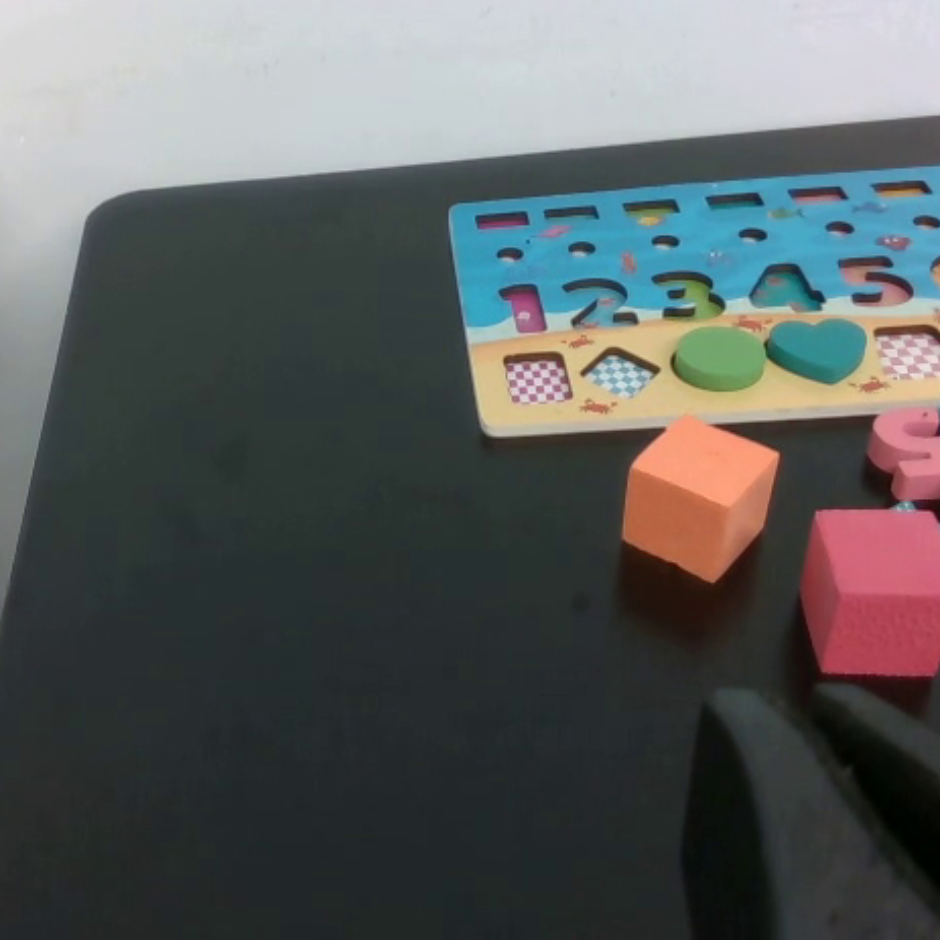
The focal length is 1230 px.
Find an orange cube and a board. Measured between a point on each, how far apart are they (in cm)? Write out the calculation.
Orange cube: pixel (699, 494), depth ≈ 39.4 cm
Board: pixel (585, 285), depth ≈ 55.6 cm
Gap across the image ≈ 9.0 cm
Depth gap = 55.6 - 39.4 = 16.2 cm
Distance = sqrt(gap across the image^2 + depth gap^2) = sqrt(9.0^2 + 16.2^2) = 18.5 cm
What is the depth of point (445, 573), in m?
0.42
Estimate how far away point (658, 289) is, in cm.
54.8
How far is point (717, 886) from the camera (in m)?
0.11
